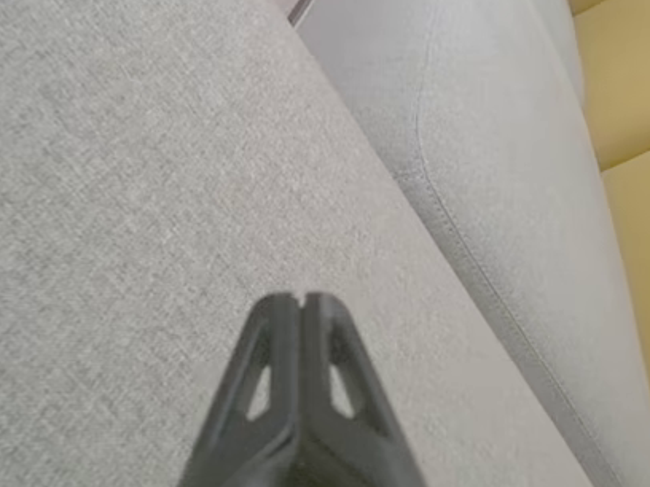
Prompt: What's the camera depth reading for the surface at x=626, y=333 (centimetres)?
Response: 91.1cm

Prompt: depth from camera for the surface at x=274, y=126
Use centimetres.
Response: 29.3cm

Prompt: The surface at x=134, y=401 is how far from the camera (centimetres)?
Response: 17.4cm

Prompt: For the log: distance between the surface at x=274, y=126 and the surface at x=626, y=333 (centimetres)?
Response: 73.3cm

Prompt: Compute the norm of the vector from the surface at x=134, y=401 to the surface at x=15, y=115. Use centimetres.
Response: 7.2cm

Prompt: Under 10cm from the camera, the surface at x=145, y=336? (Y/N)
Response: N

